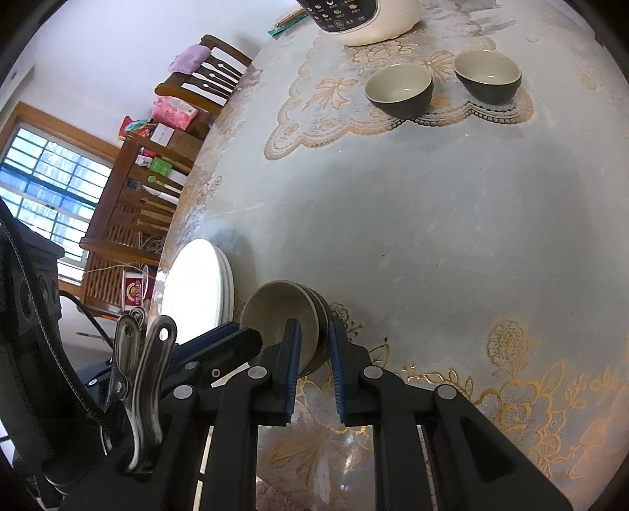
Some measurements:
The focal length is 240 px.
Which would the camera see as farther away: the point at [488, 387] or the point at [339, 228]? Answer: point at [339, 228]
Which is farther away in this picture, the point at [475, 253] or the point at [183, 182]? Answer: point at [183, 182]
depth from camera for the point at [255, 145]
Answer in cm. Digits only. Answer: 29.3
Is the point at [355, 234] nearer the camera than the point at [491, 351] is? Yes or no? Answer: No
